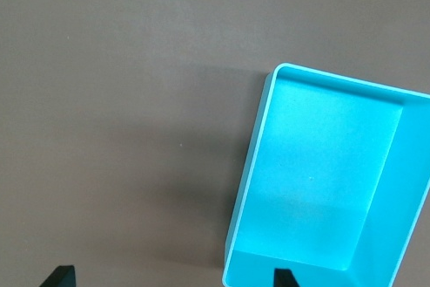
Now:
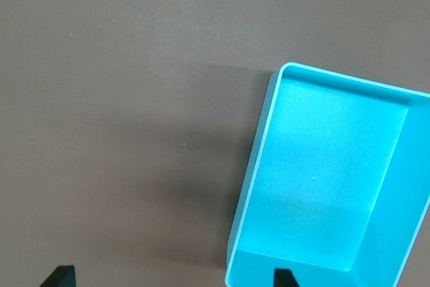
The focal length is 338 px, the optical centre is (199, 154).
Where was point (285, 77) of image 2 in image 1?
[279, 78]
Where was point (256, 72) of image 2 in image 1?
[251, 73]
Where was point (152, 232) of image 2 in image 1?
[150, 233]
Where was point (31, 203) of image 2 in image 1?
[30, 205]
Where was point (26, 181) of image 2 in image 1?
[25, 183]
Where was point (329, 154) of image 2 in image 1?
[325, 154]
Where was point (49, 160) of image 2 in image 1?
[47, 163]
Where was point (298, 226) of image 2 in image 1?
[296, 226]
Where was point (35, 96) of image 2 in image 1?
[33, 99]
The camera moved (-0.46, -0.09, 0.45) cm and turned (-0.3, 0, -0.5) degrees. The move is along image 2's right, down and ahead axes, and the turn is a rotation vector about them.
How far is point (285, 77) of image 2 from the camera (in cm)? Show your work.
In image 1: (279, 78)
Lens distortion: small
Without the rotation = (279, 78) rotated by (0.3, 0, 0.5) degrees = (280, 77)
Shift in x = 280 - 285 = -5 px, too small to triangulate
Depth by eye ≈ 50.2 cm
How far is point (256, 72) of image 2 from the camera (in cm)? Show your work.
In image 1: (251, 73)
Lens distortion: small
Without the rotation = (251, 73) rotated by (0.3, 0, 0.5) degrees = (252, 72)
Shift in x = 252 - 256 = -4 px, too small to triangulate
Depth by eye ≈ 50.6 cm
